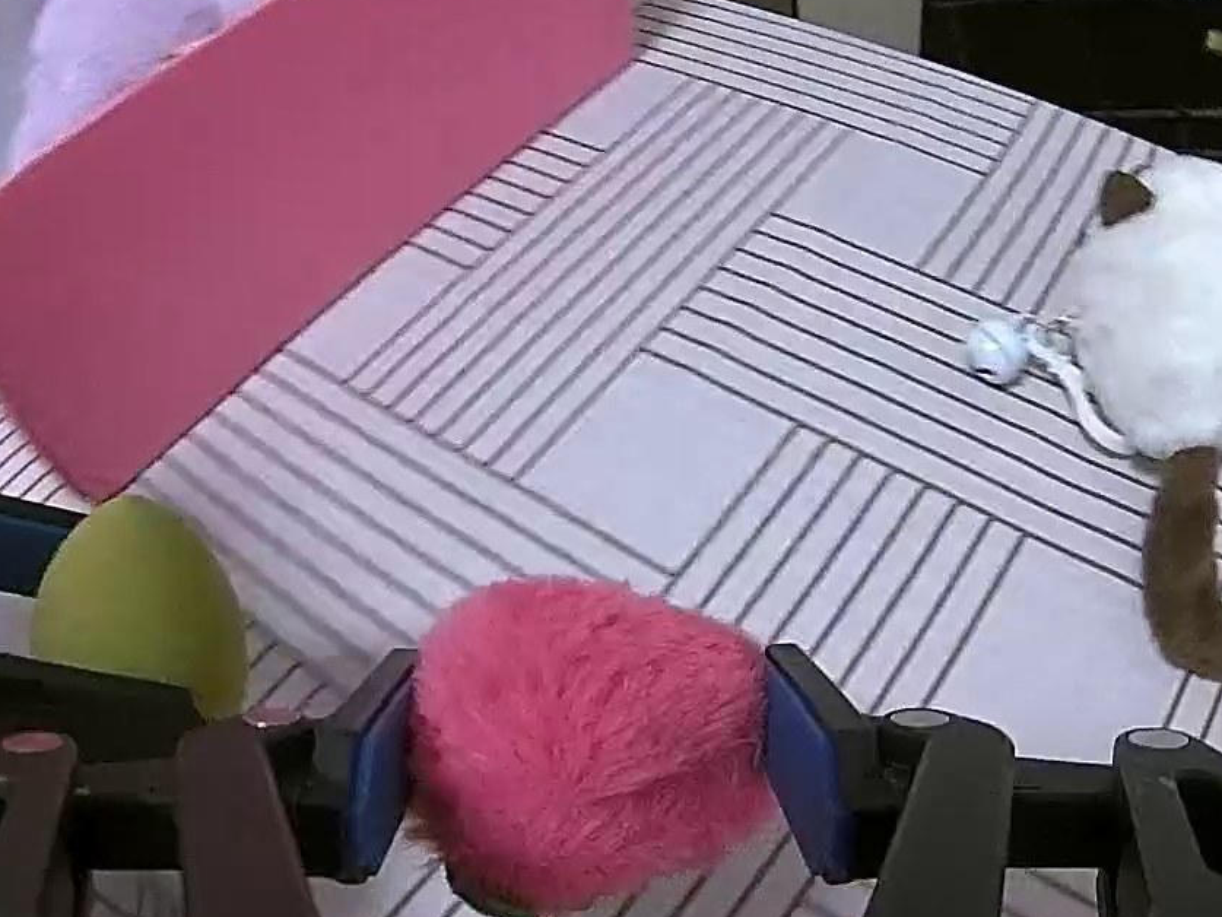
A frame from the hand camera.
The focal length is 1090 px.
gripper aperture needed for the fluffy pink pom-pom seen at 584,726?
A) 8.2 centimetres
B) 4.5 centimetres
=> B
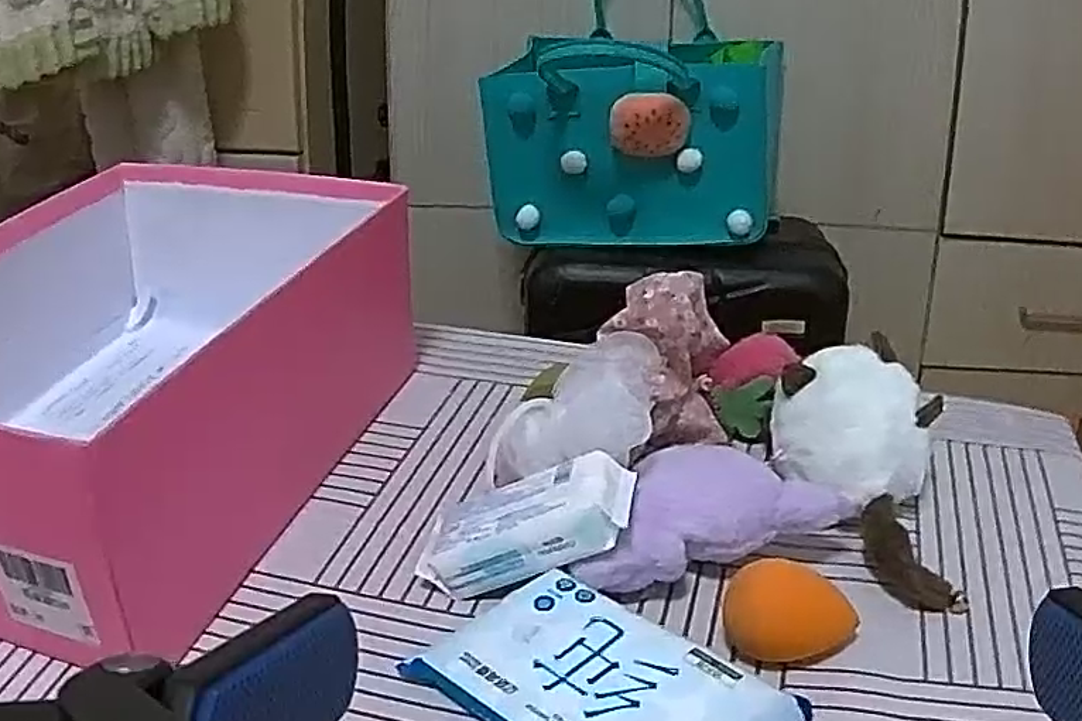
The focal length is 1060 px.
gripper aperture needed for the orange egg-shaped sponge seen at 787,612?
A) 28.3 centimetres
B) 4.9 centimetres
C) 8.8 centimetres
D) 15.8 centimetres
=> B
